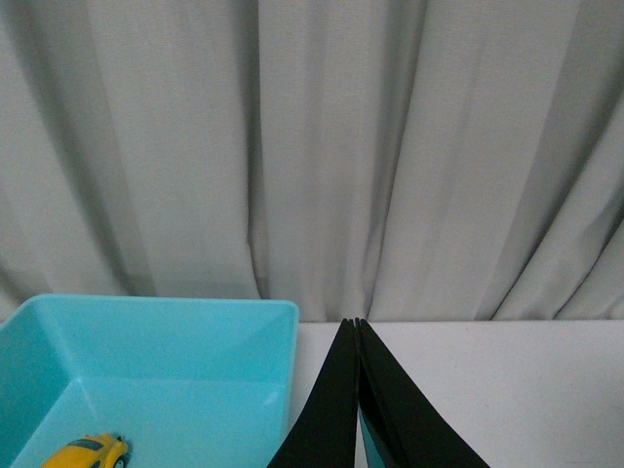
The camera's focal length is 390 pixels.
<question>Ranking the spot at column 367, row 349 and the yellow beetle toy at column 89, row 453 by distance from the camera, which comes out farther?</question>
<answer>The yellow beetle toy at column 89, row 453</answer>
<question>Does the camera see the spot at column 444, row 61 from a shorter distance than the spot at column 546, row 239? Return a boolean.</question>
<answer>True</answer>
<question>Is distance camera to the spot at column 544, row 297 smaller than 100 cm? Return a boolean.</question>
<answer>True</answer>
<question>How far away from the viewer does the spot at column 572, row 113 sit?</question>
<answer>~33.2 cm</answer>
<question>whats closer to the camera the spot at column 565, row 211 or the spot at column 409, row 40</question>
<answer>The spot at column 409, row 40</answer>
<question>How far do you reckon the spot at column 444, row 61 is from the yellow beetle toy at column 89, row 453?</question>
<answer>~39.2 cm</answer>
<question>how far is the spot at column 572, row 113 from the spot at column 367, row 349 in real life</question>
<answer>~35.2 cm</answer>
